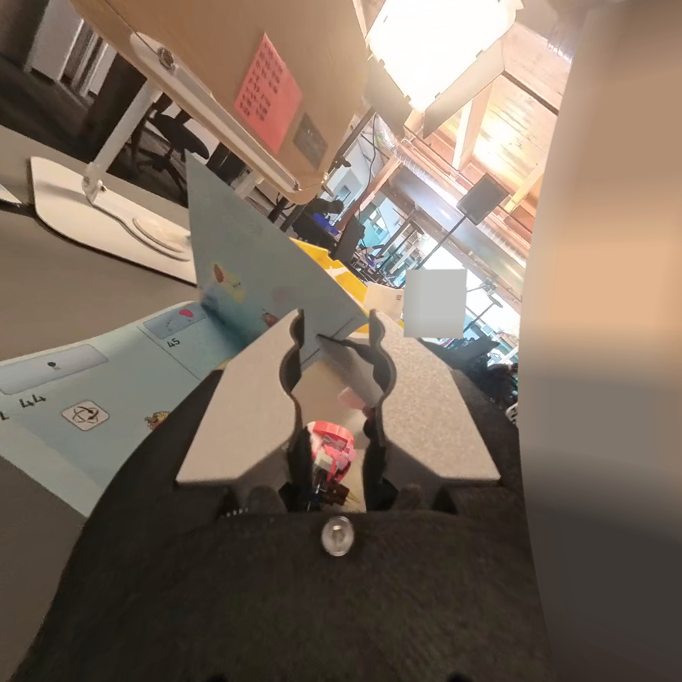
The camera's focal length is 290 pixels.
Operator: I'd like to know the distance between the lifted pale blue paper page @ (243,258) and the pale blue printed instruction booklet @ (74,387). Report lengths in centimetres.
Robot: About 12.0 centimetres.
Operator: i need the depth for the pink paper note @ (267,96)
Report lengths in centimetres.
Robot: About 32.5 centimetres.
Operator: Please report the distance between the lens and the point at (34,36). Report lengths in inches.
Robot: About 95.3 inches.
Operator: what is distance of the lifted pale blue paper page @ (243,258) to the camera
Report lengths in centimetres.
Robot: About 18.4 centimetres.
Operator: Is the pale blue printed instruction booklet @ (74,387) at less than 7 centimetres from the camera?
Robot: No.
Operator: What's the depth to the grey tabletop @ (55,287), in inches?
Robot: About 8.0 inches.
